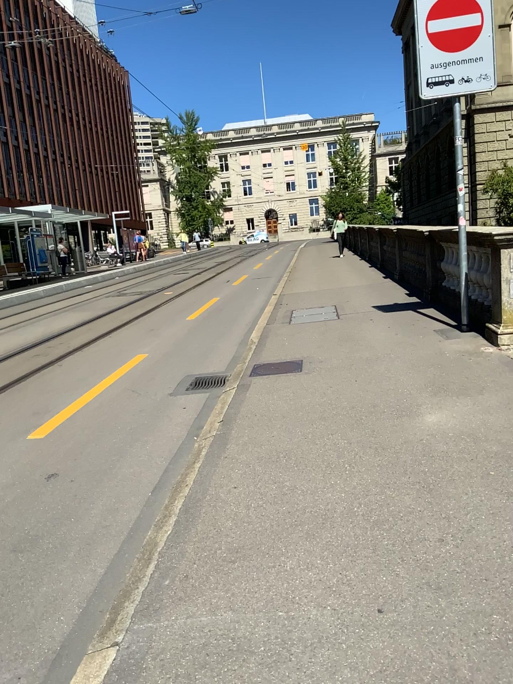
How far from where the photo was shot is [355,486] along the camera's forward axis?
294 cm

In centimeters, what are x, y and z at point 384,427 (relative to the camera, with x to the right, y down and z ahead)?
(82, 57, 369)

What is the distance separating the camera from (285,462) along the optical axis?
3373 millimetres

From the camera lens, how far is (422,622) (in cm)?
193

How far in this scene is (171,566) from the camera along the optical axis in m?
2.49

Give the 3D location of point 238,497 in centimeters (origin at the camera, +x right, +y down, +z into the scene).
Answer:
(-10, 83, 303)

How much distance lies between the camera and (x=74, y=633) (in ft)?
7.19

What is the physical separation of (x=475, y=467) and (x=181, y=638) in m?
1.77

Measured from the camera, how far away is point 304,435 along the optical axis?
3.76m

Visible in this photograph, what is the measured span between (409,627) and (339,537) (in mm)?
618

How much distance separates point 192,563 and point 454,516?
3.88 feet

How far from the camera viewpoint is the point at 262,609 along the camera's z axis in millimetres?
2105

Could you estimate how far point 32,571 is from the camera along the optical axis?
106 inches

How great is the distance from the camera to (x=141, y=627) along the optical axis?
6.90 ft

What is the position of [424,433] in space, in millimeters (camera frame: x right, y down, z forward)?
(1034, 574, 3523)
